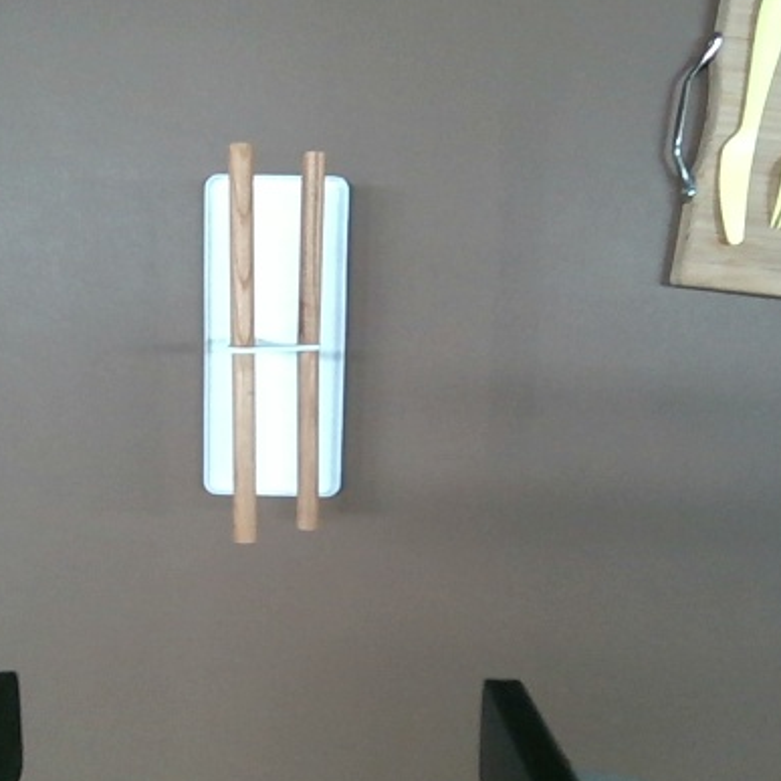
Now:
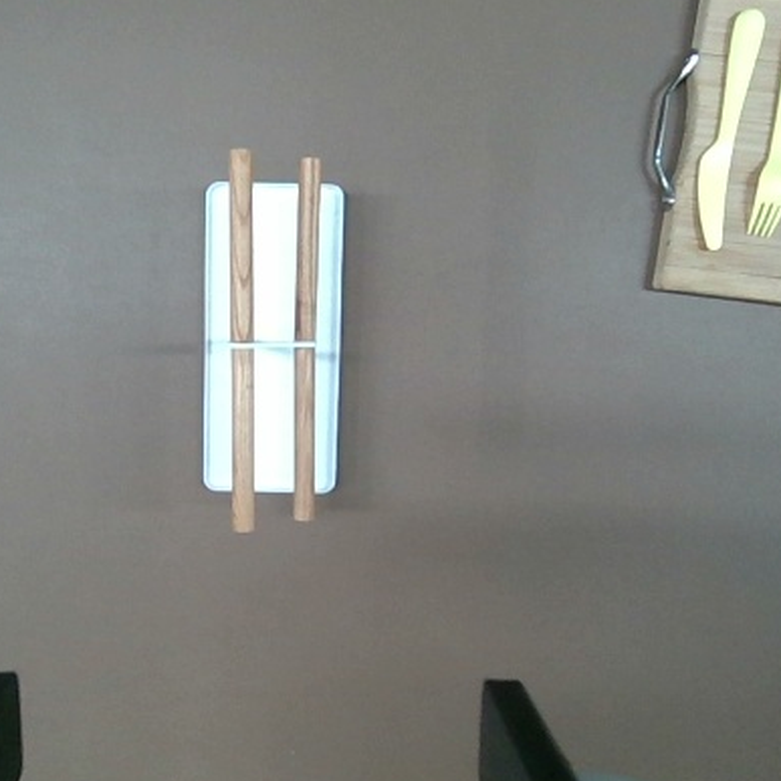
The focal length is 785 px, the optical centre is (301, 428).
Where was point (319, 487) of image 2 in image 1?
[323, 491]
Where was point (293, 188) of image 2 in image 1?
[296, 181]
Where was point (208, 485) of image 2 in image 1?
[209, 489]
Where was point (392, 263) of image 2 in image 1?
[399, 258]
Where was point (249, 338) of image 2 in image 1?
[250, 342]
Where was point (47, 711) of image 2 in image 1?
[47, 716]
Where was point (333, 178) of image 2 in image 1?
[338, 170]
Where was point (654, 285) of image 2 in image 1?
[672, 281]
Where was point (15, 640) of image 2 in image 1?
[14, 641]
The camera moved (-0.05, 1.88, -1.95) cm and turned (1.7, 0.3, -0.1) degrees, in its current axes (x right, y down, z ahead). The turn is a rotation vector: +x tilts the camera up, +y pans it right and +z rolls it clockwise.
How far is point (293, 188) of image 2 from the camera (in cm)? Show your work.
In image 1: (296, 181)
Lens distortion: small
With the camera's turn undone = (296, 181) rotated by (-1.7, -0.3, 0.1) degrees = (292, 206)
Shift in y = 206 - 188 = 18 px
Pixels from centre = 206 - 428 = -222 px
Depth = (focal length * move down - pixels from centre * move ahead) / shift = (785 * 1.88 - (-222) * (-1.95)) / 18 = (1475.8 - 432.9) / 18 = 1042.9 / 18 = 57.9 cm
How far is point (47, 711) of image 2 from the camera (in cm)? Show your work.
In image 1: (47, 716)
Lens distortion: small
With the camera's turn undone = (47, 716) rotated by (-1.7, -0.3, 0.1) degrees = (39, 743)
Shift in y = 743 - 711 = 32 px
Pixels from centre = 743 - 428 = 315 px
Depth = (focal length * move down - pixels from centre * move ahead) / shift = (785 * 1.88 - 315 * (-1.95)) / 32 = (1475.8 - (-614.25)) / 32 = 2090.05 / 32 = 65.3 cm
